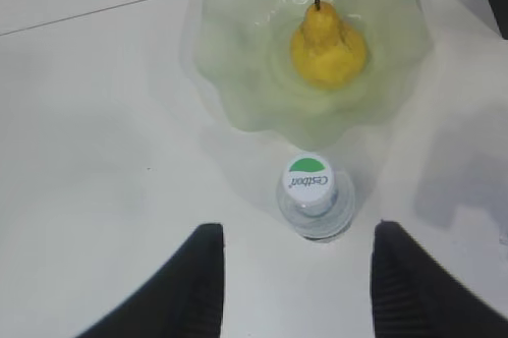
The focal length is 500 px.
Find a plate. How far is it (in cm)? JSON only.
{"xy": [235, 72], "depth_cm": 49.1}
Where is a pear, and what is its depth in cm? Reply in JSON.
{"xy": [326, 52], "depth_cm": 44.8}
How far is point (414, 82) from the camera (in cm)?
50.0
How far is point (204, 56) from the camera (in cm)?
47.5
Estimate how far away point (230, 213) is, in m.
0.482
